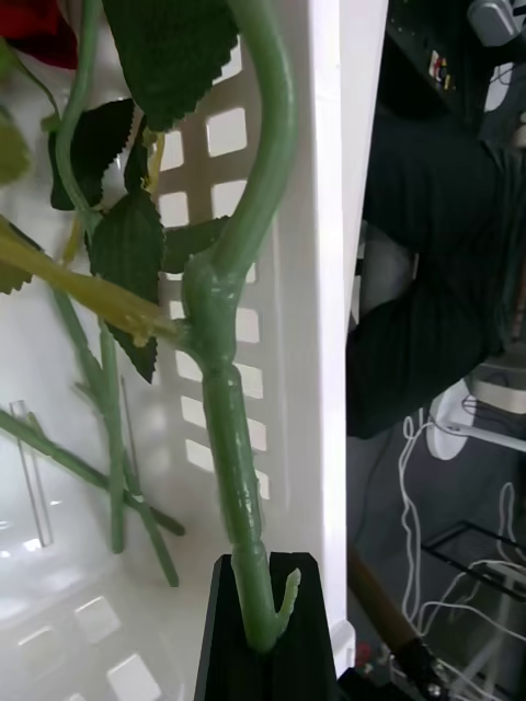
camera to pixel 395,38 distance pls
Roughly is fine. ~1210 millimetres.
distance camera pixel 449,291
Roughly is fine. ~676 millimetres.
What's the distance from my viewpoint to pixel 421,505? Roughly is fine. ~2210 millimetres.
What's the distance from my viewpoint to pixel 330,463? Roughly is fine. ~176 millimetres.
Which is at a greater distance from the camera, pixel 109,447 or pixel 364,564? Pixel 364,564.
